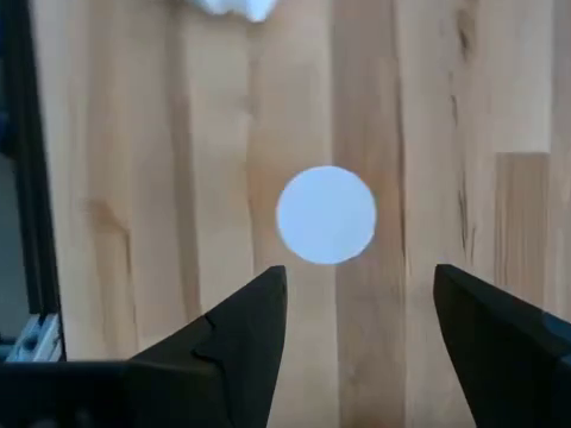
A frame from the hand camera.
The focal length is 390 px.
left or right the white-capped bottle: left
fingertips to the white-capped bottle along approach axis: 67mm
